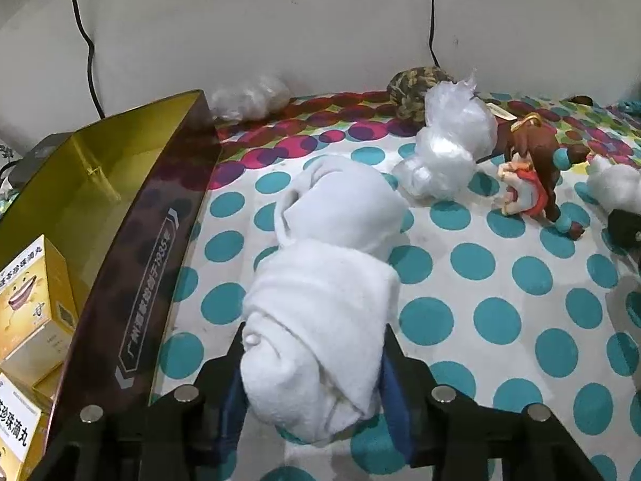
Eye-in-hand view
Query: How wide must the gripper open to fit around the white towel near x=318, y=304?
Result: 4.2 cm.
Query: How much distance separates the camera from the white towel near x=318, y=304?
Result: 9.6 cm.
